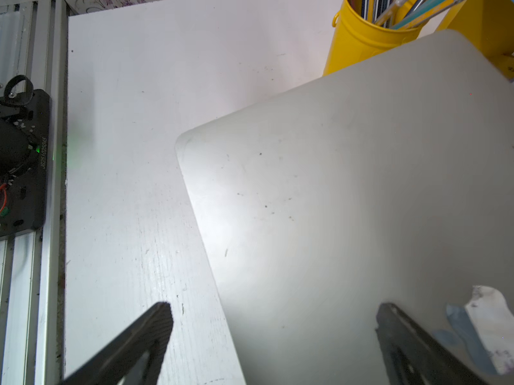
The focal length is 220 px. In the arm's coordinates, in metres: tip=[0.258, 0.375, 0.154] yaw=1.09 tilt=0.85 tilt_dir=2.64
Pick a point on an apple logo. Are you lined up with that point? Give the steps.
Apple logo: pixel (489, 326)
Where the gripper would land if it went straight down: (269, 312)
Gap right in the image ≈ 0.096 m
Gap up in the image ≈ -0.004 m
Image right, in the arm's axes = (cos(yaw), sin(yaw)) = (cos(1.09), sin(1.09)) = (0.462, 0.887)
Image up, in the arm's axes = (-sin(yaw), cos(yaw)) = (-0.887, 0.462)
Move = gap right * image right + gap up * image up = 0.096 * (0.462, 0.887) + (-0.004) * (-0.887, 0.462) = (0.048, 0.083) m
Goal = tip + move = (0.258, 0.375) + (0.048, 0.083) = (0.306, 0.458) m
Distance to move = sqrt(0.048^2 + 0.083^2) = 0.096 m
Lined up (within 0.02 m)? 0.096 >= 0.02, so no
